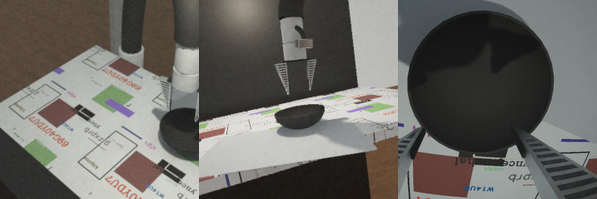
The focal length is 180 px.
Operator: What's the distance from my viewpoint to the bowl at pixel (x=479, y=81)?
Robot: 21.9 cm
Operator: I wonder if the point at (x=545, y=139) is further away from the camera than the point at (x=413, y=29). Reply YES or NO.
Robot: YES
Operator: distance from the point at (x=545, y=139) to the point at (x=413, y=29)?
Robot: 24.0 cm
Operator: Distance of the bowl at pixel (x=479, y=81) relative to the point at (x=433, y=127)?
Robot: 7.7 cm
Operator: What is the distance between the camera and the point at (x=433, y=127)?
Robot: 19.0 cm
